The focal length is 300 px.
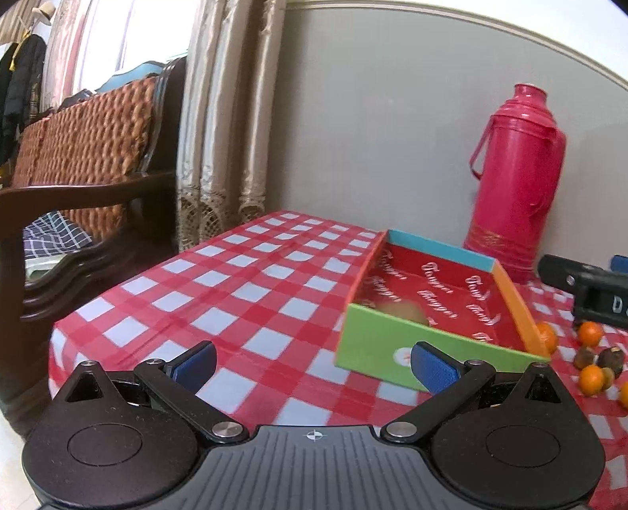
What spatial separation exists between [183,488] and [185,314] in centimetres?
23.9

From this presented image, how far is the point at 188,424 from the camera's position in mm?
60

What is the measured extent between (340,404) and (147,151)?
28.69 inches

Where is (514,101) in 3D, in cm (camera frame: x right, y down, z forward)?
(34.5, -27.3, 37.6)

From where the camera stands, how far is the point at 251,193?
0.654 m

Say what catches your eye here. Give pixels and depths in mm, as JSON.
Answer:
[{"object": "box", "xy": [381, 341], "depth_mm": 198}]

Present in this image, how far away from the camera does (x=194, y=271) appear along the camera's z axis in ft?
1.113

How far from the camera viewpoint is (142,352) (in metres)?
0.198

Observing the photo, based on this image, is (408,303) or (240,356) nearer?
(240,356)

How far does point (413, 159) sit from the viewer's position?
23.06 inches

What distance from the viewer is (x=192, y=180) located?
59.5 centimetres

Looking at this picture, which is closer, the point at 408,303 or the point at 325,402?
the point at 325,402

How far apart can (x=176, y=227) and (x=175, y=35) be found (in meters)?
0.796

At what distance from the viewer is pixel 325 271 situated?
385 mm

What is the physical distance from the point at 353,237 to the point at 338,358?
13.93 inches

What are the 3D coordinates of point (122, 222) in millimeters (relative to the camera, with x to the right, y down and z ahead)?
(-480, -89, 632)

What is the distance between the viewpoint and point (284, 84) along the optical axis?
632mm

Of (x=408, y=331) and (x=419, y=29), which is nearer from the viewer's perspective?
(x=408, y=331)
